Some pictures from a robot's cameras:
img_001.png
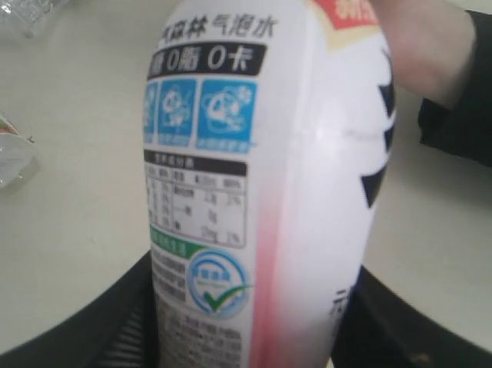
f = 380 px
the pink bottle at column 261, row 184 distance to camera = 2.9 in.
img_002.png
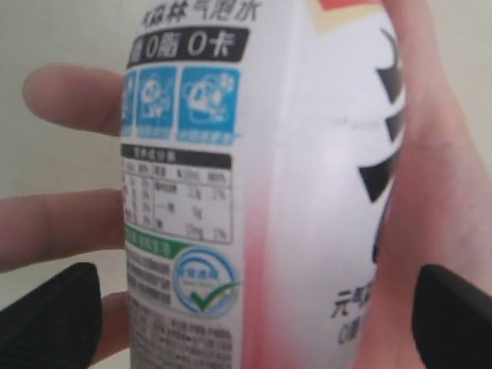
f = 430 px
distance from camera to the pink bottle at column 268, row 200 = 3.0 in.
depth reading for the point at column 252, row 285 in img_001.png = 3.0 in.
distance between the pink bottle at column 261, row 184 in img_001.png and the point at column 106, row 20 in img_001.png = 13.4 in.
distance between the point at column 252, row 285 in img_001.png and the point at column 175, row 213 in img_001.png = 0.9 in.
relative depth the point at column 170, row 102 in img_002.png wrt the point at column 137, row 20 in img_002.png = -5.4 in.
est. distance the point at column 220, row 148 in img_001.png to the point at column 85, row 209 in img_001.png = 10.9 in.
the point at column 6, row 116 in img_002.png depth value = 8.2 in.
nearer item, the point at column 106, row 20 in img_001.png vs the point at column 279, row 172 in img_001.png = The point at column 279, row 172 in img_001.png.
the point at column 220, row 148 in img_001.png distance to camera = 2.9 in.
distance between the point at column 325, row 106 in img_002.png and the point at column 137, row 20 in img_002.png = 6.6 in.
